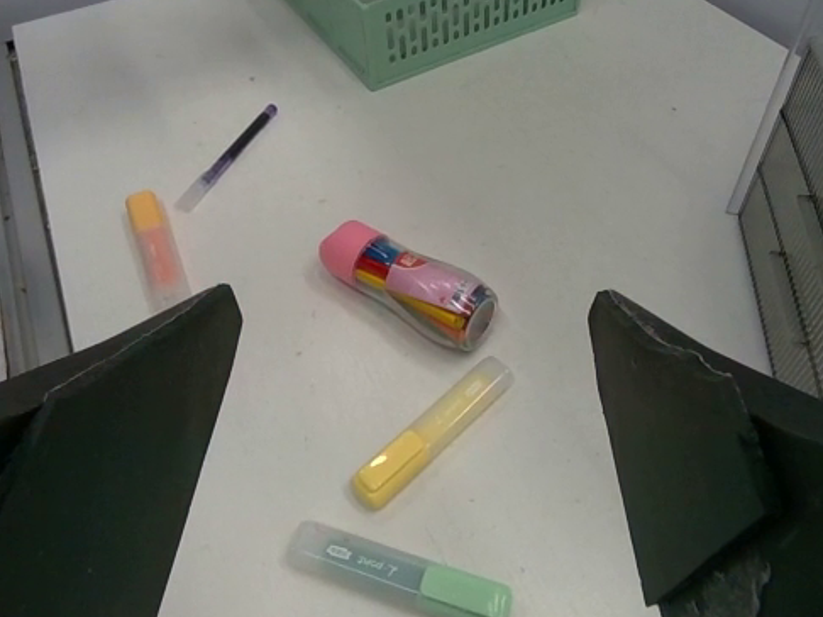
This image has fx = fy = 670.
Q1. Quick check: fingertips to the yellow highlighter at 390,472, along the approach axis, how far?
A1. About 1.9 in.

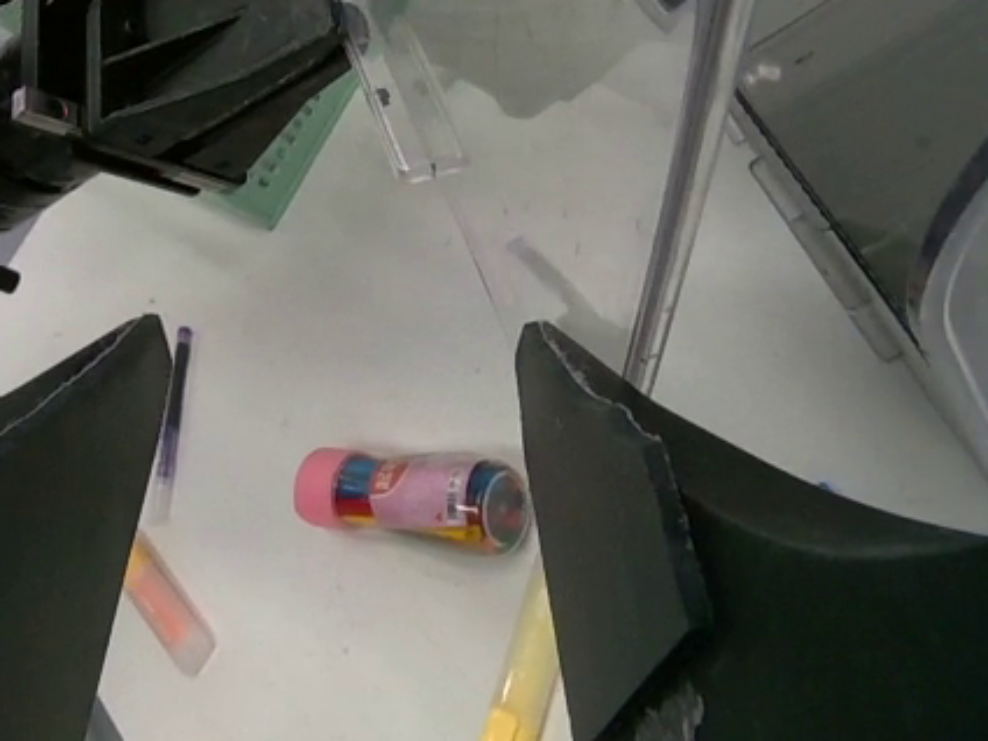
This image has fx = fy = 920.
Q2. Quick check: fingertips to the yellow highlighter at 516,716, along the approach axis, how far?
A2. About 0.2 in.

